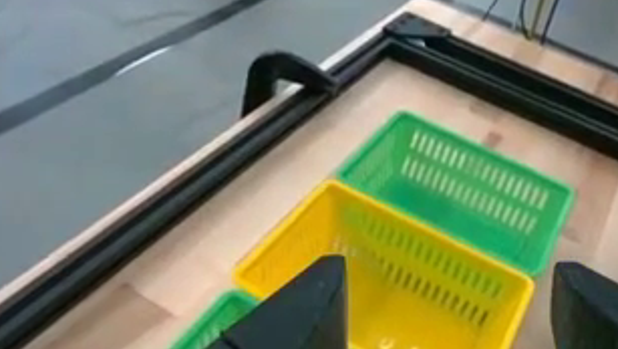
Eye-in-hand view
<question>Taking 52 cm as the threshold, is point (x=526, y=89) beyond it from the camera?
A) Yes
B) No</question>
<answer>A)</answer>
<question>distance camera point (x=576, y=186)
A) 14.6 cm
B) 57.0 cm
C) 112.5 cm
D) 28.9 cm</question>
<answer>B)</answer>
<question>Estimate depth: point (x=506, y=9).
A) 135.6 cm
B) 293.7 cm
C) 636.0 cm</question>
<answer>B)</answer>
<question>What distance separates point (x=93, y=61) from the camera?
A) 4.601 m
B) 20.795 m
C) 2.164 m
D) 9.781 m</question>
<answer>C)</answer>
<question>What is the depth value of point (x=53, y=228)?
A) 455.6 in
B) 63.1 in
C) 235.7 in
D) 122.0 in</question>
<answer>B)</answer>
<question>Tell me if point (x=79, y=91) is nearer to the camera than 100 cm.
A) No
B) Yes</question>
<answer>A)</answer>
